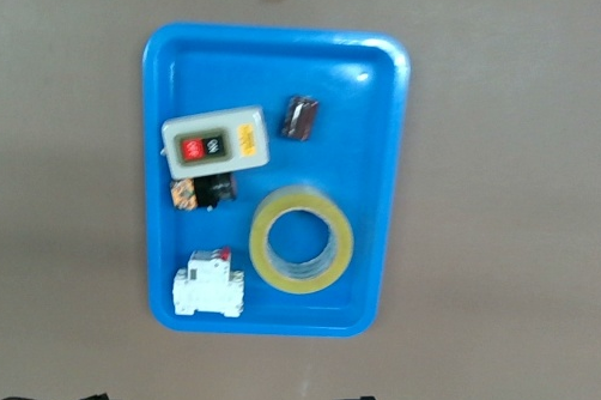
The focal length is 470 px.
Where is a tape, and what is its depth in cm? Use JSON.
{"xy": [304, 278], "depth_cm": 51.5}
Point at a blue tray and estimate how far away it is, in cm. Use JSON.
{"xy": [200, 66], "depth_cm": 48.3}
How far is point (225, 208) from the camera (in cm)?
53.3
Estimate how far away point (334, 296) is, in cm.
56.4
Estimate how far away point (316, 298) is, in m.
0.565
